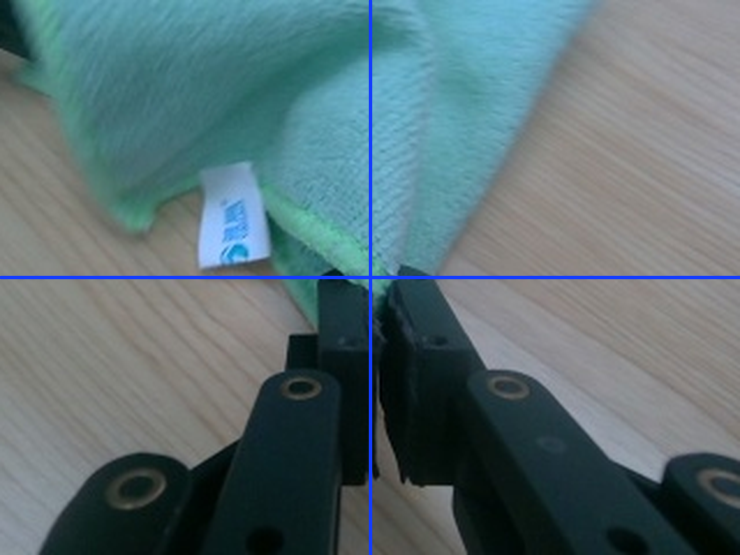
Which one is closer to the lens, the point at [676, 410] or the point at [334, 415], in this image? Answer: Pretty sure it's the point at [334, 415].
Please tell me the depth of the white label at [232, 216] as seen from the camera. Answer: Roughly 130 mm.
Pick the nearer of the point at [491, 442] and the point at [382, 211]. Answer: That would be the point at [491, 442].
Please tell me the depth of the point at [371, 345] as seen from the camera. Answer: Close to 77 mm.
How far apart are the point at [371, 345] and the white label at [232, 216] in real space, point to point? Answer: That's roughly 69 mm.
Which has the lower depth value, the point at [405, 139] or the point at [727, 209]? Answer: That's the point at [405, 139].
